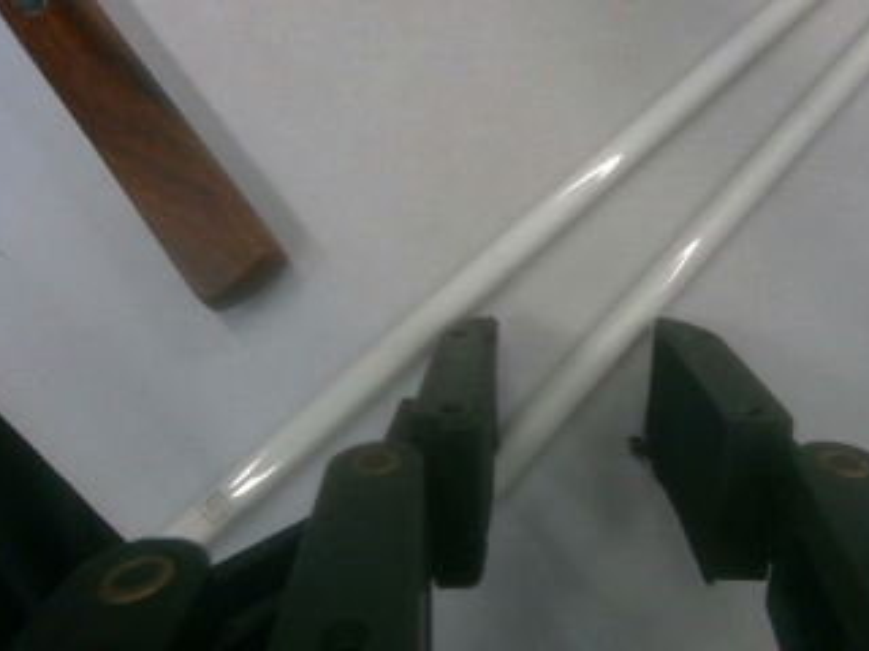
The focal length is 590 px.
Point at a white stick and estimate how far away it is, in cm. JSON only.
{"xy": [566, 386], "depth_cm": 11.0}
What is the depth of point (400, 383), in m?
0.110
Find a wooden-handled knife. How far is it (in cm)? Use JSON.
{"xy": [199, 215], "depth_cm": 10.0}
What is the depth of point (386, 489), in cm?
6.1
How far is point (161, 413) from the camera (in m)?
0.111
